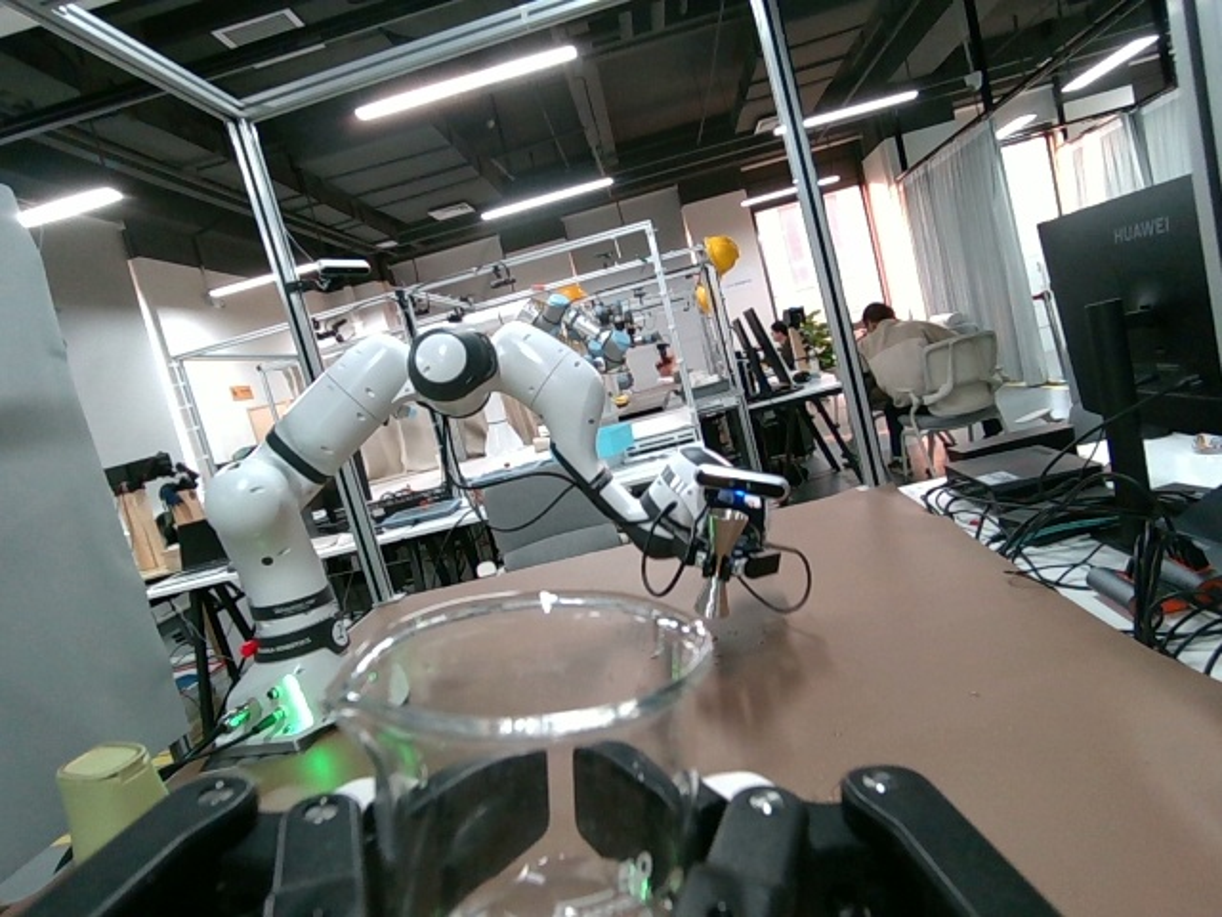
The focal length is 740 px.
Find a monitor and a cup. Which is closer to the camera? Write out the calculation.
Monitor: pixel (1131, 249), depth: about 95.0 cm
Cup: pixel (516, 721), depth: about 9.4 cm
Comparison: 9.4 < 95.0
Closer: cup
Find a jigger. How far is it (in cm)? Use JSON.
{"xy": [728, 524], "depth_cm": 94.4}
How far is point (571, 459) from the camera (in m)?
1.053
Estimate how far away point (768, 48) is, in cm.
148.0
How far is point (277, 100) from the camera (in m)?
1.575
